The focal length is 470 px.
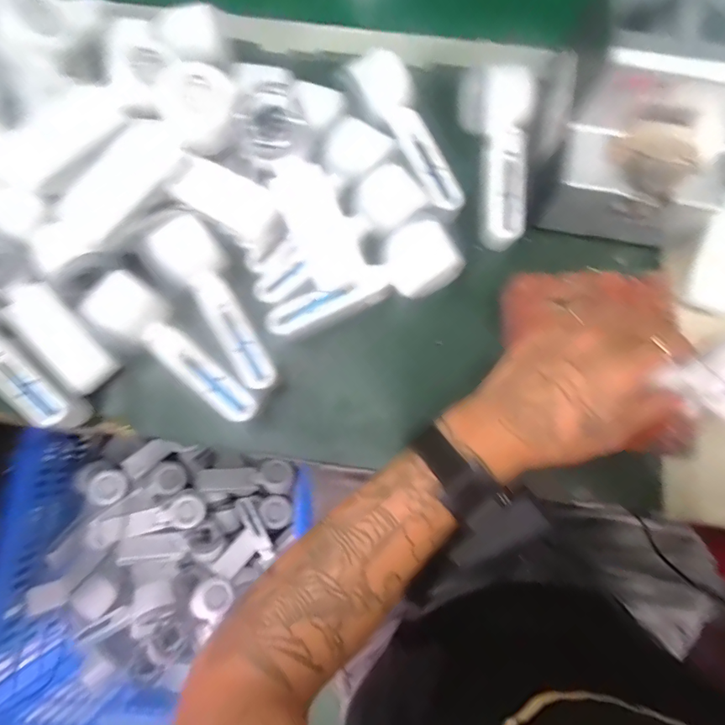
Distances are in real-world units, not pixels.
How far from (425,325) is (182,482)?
600 mm

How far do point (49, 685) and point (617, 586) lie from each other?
81.4cm

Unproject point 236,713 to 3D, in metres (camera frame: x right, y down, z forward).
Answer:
(-0.068, 0.189, 0.262)

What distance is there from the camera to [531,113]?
0.400m

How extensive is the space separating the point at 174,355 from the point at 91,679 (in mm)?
680

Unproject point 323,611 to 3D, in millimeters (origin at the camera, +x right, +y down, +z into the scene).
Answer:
(-24, 150, 293)

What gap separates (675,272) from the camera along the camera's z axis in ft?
1.421

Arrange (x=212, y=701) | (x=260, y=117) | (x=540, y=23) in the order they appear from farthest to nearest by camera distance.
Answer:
(x=540, y=23) > (x=260, y=117) > (x=212, y=701)

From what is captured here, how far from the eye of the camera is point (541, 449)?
305 mm

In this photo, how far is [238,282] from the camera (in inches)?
15.49

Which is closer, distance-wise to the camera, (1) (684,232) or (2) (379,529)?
(2) (379,529)

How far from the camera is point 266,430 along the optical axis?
0.401 metres

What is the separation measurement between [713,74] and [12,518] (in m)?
0.952

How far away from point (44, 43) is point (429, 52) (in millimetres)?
341

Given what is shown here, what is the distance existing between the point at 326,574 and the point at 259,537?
20.93 inches

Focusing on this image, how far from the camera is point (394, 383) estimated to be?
42.5 cm

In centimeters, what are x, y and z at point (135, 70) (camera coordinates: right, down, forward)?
(-18.5, -23.8, 36.9)

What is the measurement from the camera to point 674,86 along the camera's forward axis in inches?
12.70

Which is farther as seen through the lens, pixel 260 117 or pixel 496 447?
pixel 260 117

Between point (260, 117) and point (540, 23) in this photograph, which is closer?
point (260, 117)

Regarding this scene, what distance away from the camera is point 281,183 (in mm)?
369

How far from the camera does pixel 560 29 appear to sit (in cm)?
91.6

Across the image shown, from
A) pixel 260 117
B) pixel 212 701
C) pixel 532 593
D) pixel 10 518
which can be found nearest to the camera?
pixel 212 701
